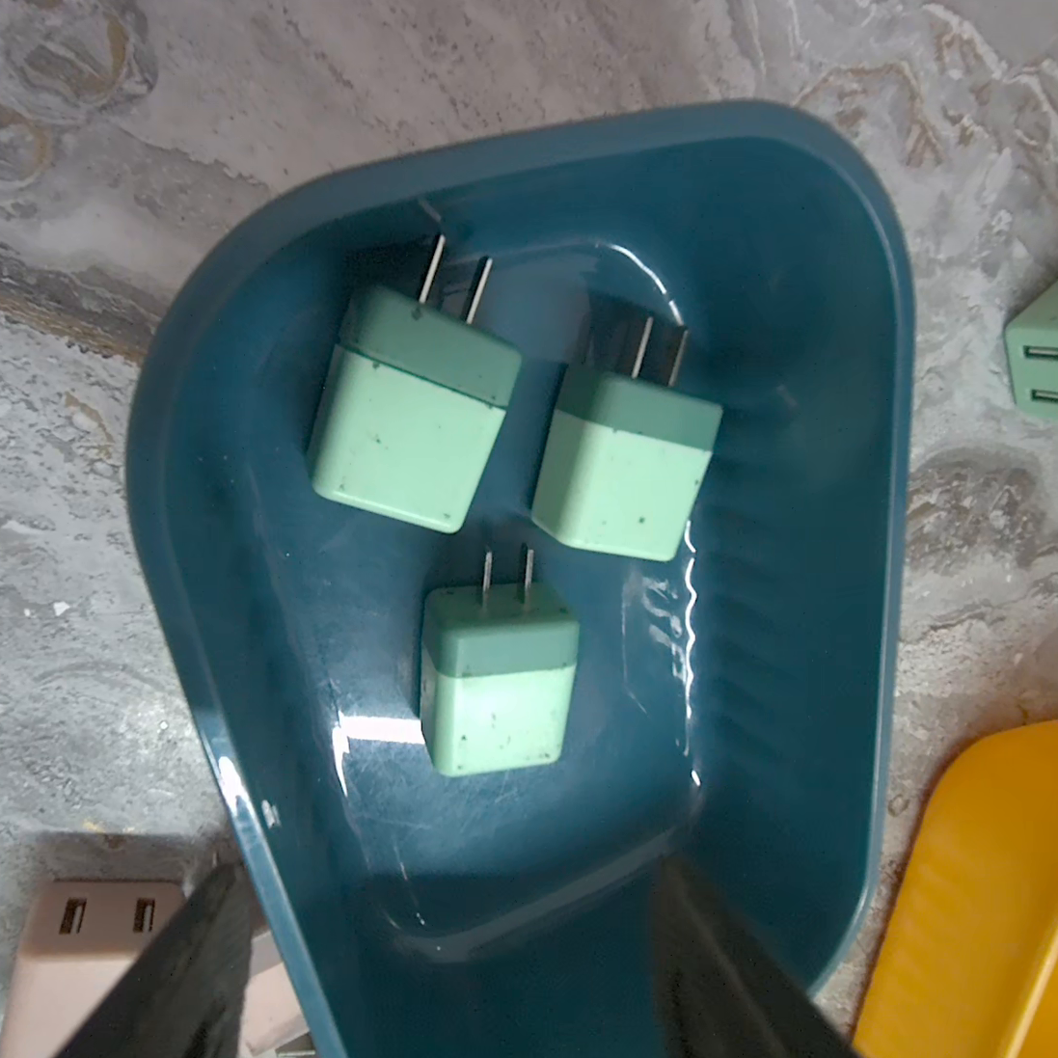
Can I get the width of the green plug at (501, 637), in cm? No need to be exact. Somewhere near 4 cm.
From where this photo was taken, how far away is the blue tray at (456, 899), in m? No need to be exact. 0.22 m or so.
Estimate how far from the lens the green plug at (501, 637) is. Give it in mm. 174 mm.
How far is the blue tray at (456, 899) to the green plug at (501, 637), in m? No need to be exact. The distance is about 0.10 m.
